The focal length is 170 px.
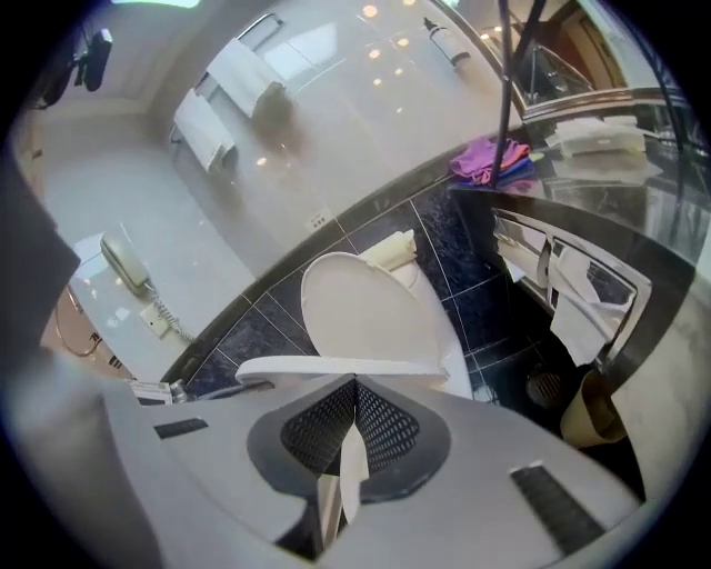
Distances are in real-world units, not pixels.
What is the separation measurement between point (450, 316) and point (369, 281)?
474mm

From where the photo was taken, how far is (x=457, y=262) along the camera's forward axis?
532 mm

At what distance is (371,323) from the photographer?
43.2 centimetres

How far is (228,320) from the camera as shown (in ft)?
1.67

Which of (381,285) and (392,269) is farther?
(392,269)

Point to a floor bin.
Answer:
[589,406]

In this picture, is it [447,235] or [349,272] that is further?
[447,235]

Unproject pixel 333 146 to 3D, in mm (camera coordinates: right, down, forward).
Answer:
(-65, -413, 389)

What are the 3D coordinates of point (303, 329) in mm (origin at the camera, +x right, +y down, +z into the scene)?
(-269, 197, 823)

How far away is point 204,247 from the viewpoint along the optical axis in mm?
511

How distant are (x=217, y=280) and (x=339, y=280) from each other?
1.618 feet

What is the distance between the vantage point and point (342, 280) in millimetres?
408

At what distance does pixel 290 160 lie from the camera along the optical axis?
1.372 ft

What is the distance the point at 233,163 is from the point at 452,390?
3.253ft

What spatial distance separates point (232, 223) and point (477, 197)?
2.633ft

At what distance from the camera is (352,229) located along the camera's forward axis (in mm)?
521

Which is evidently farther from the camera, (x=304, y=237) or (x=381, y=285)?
(x=304, y=237)

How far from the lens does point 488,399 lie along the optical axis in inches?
21.36
